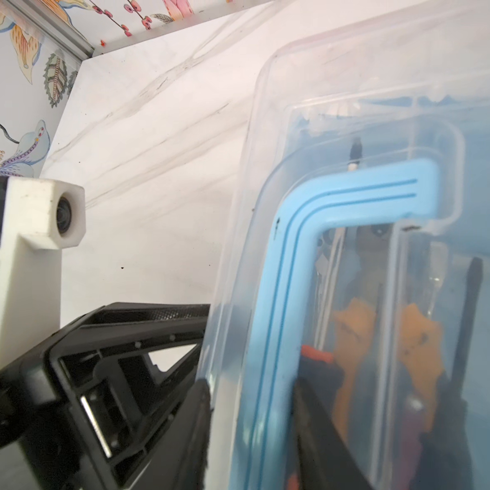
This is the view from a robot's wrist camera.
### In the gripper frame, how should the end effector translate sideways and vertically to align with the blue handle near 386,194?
Right by 0.046 m, up by 0.059 m

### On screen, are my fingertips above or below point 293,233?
Below

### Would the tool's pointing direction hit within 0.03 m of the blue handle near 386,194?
Nope

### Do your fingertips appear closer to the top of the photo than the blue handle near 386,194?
Nope

